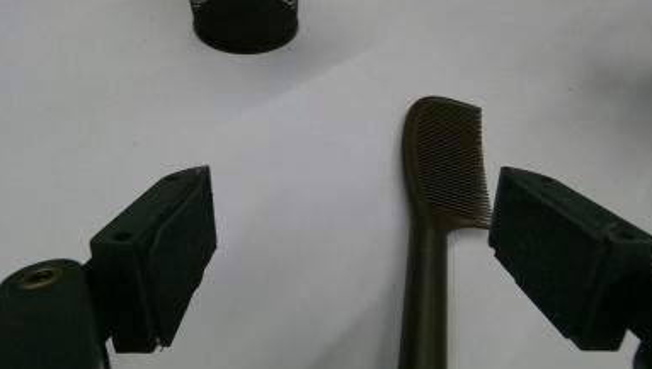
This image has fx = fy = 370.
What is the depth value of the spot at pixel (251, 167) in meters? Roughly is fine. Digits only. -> 0.21
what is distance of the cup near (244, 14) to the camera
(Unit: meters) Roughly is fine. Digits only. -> 0.26
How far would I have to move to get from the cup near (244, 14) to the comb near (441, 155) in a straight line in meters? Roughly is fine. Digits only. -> 0.16
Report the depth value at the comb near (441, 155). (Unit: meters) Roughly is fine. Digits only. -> 0.22
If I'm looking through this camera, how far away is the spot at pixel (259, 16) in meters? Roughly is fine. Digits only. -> 0.26
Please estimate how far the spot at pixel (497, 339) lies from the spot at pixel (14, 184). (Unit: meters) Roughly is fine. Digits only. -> 0.25
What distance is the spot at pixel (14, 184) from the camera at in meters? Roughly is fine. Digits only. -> 0.19
